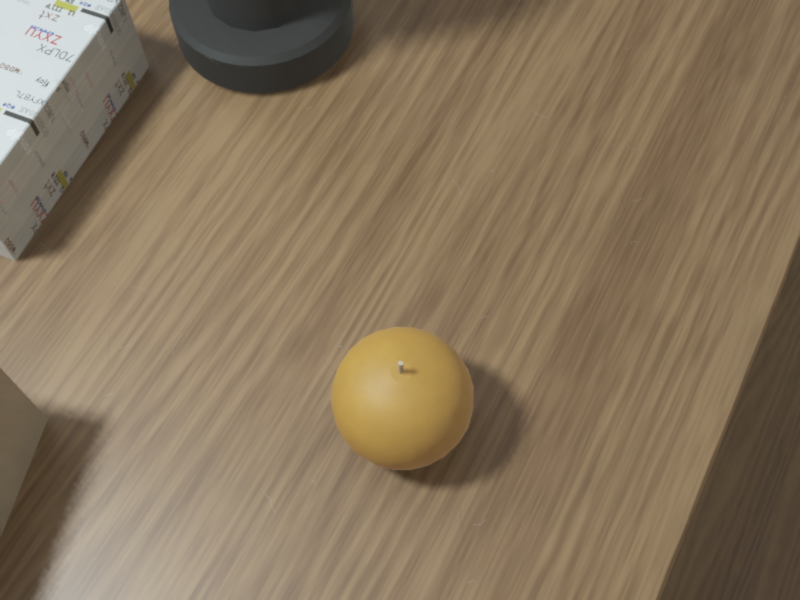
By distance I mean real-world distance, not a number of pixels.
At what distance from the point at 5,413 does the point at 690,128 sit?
1.457 ft

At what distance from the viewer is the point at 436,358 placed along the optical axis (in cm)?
50.3

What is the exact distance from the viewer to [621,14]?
691 millimetres

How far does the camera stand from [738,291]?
0.589m

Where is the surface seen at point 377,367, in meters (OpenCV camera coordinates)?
(-0.011, 0.034, 0.498)

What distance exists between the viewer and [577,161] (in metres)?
0.635

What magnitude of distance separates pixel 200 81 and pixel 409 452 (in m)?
0.315

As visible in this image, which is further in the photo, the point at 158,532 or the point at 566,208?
the point at 566,208

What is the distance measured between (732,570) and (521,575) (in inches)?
36.70

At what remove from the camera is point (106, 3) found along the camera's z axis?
2.023ft

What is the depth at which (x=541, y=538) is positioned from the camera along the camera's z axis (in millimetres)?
524

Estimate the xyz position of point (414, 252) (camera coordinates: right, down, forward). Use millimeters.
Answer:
(9, -29, 606)

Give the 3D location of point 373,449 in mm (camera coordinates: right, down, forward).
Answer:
(-13, 75, 500)

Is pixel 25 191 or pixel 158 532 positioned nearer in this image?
pixel 158 532

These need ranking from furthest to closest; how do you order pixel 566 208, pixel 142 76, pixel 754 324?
pixel 142 76
pixel 566 208
pixel 754 324

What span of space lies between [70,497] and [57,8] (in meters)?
0.297

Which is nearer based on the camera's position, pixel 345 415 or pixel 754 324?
pixel 345 415

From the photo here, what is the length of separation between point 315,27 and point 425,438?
0.967 feet

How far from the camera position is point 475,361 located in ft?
1.876

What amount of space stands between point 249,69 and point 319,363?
0.202 meters

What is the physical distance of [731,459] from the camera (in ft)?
4.620

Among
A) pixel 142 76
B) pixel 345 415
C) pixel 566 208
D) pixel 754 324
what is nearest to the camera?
pixel 345 415

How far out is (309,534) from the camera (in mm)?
528
